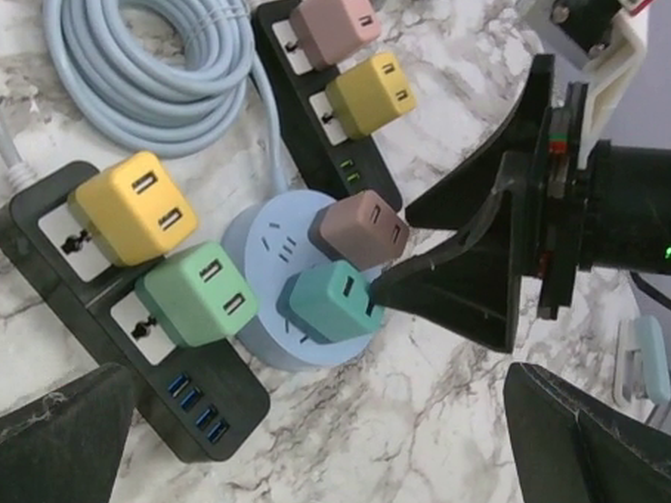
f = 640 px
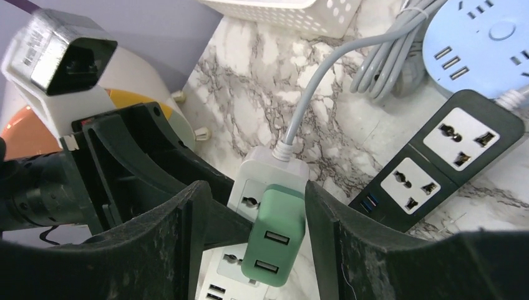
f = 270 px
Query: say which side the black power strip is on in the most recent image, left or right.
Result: Right
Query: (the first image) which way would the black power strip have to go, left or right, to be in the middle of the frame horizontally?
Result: Right
